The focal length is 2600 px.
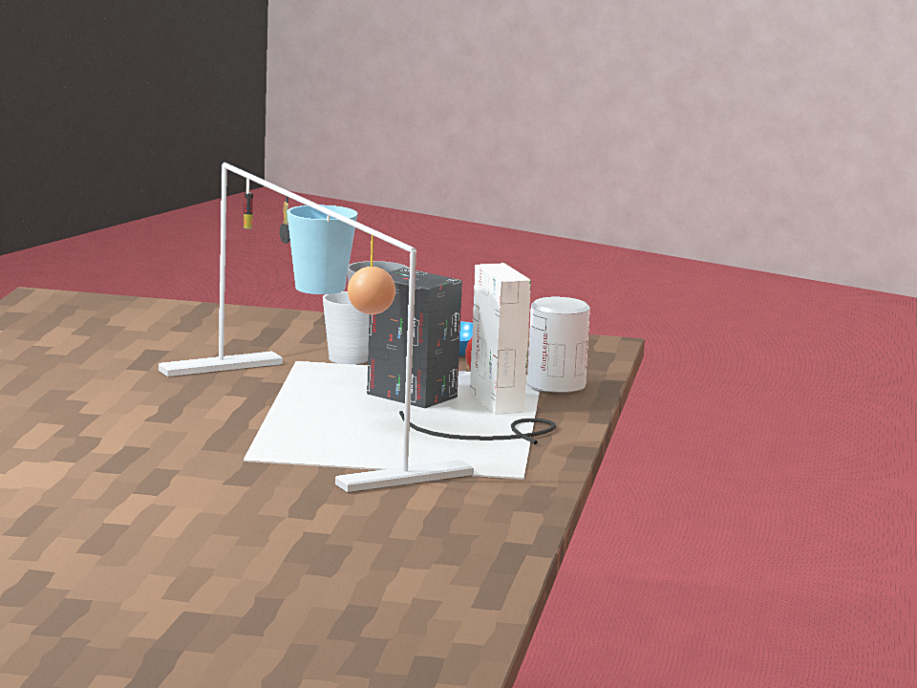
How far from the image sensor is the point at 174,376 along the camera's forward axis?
3282mm

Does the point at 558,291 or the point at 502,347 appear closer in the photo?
the point at 502,347

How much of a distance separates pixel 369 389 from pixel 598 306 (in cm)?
316.6

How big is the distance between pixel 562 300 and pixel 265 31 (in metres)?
4.30

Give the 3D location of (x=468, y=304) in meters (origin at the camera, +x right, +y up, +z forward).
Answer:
(0.024, 0.096, 6.327)

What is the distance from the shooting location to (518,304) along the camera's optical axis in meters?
3.15

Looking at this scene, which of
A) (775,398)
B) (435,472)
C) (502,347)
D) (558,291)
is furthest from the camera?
(558,291)

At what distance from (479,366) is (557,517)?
436 millimetres

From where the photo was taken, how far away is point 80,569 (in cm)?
260.1

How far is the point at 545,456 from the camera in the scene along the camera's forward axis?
302.6 cm

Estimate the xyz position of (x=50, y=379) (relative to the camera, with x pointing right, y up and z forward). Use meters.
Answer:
(-0.510, -0.045, 3.248)

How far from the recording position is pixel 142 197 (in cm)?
708.4

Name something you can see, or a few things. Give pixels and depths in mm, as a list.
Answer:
- cup (346, 330): 3355 mm
- can (558, 345): 3249 mm

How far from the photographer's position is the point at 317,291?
305.4cm

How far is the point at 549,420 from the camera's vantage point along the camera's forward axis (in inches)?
123.64

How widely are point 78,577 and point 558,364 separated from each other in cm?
86.8

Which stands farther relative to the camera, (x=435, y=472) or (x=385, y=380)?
(x=385, y=380)

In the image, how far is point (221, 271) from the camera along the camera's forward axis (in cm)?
329.3
